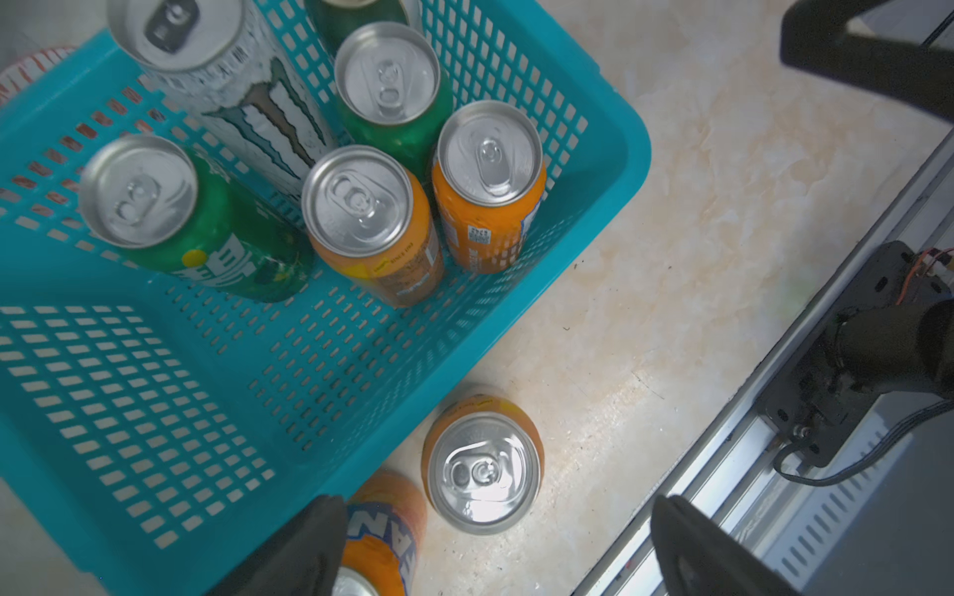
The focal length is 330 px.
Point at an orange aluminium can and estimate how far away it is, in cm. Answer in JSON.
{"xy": [482, 458], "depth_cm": 15.7}
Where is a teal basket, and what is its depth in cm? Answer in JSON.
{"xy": [194, 406], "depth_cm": 23.3}
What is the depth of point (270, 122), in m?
0.170
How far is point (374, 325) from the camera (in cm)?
26.8
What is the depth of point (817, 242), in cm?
30.4
